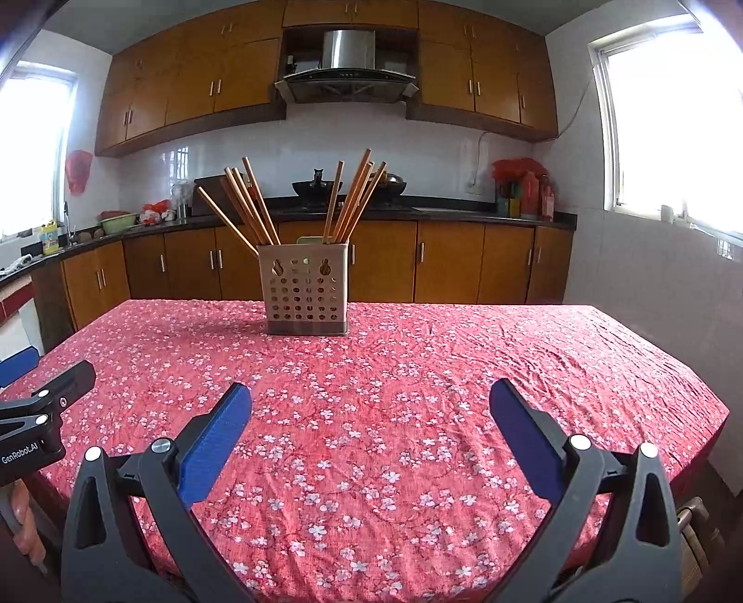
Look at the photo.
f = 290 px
<question>Measure the width of the perforated utensil holder near (303, 279) from the image. Reply in plain English.</question>
<answer>In reality, the perforated utensil holder near (303, 279) is 12.9 cm wide.</answer>
<question>Between the perforated utensil holder near (303, 279) and the red flowered cloth near (372, 478), which is further from where the shot was taken? Reply in plain English.</question>
<answer>Out of the red flowered cloth near (372, 478) and the perforated utensil holder near (303, 279), the one further from the camera is the perforated utensil holder.</answer>
<question>How far are the perforated utensil holder near (303, 279) and the red flowered cloth near (372, 478) from each other? Reply in plain English.</question>
<answer>A string stretched from the perforated utensil holder near (303, 279) to the red flowered cloth near (372, 478) would measure 28.8 cm.</answer>
